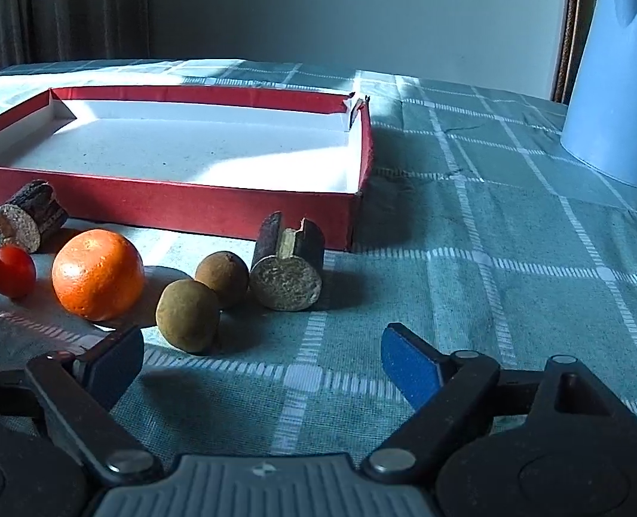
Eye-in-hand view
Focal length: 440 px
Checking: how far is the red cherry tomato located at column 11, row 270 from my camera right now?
Around 182 millimetres.

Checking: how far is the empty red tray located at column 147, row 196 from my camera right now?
Around 236 millimetres.

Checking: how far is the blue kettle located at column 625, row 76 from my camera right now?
Around 356 millimetres.

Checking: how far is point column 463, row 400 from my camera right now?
Around 78 millimetres.

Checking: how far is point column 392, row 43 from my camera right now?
Around 1058 millimetres.

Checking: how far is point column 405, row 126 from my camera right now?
Around 437 millimetres.

